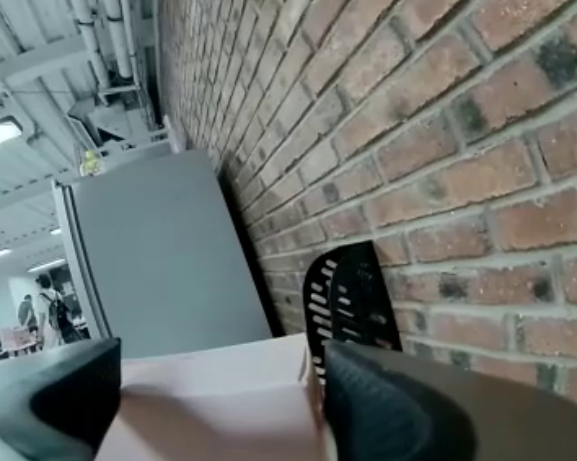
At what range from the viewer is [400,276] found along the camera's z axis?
373 millimetres

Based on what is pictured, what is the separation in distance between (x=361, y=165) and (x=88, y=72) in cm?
226.2

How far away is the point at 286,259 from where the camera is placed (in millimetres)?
702

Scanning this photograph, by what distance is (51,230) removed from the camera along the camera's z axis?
9.518 ft

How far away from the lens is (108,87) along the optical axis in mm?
1307

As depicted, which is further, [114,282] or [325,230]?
[114,282]

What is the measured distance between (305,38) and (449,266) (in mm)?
389

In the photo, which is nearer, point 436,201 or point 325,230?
point 436,201

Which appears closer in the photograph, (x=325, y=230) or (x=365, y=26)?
(x=365, y=26)

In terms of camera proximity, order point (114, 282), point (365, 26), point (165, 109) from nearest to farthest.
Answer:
point (365, 26), point (114, 282), point (165, 109)

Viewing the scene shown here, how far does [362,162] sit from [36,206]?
4256 mm

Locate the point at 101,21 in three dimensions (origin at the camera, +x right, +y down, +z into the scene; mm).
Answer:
(-966, -1215, 863)

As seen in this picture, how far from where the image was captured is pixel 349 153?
38.0cm

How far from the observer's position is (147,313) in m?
0.63

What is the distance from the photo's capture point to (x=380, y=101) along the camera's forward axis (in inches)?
11.83

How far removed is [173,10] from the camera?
76.3 centimetres

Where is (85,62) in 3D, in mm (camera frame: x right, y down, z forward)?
(-1478, -1341, 1244)

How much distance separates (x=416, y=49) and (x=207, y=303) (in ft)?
2.48

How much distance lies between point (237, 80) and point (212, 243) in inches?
19.28

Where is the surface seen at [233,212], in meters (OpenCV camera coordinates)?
(-0.218, -0.073, 0.977)

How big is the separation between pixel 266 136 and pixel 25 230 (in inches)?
191.00

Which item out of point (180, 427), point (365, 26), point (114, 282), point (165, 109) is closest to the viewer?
point (180, 427)

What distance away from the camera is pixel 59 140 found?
1.78 metres
